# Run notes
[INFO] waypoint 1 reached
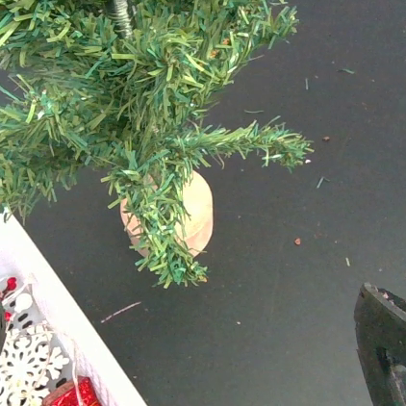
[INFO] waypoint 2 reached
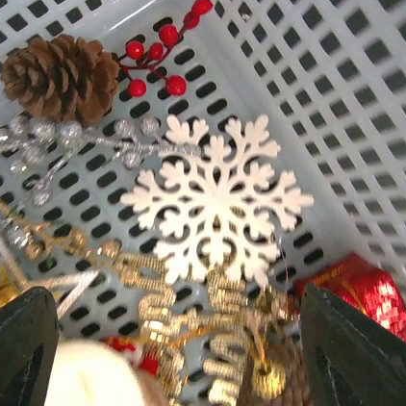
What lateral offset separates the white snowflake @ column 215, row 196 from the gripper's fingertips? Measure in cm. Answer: Right 1.6 cm.
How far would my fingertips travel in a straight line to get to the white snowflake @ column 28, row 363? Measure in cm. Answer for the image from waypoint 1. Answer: 31.4 cm.
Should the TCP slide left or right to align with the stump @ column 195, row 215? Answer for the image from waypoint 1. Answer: Right.
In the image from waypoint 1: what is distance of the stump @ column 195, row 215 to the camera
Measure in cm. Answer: 36.9 cm.
